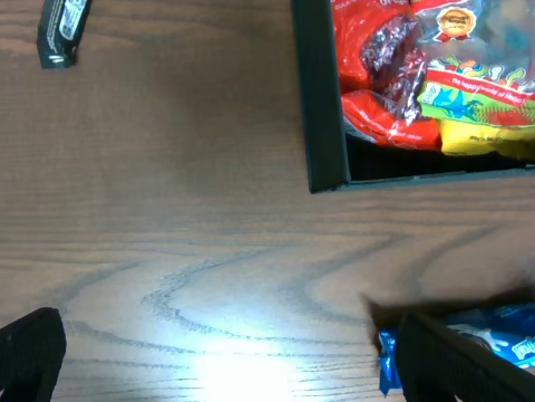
Prompt: Are the gripper fingertips closer than 120 millimeters to the yellow packet at (470, 140)?
Response: no

Prompt: Report the depth value at the Oreo packet at (527, 333). Use millimeters. Just the number.
Response: 261

Prompt: Figure out whether the Oreo packet at (527, 333) lies left or right of the hand.
Response: right

Prompt: To line the tool tip up with the Oreo packet at (527, 333), do you move up or down in the image?
Response: down

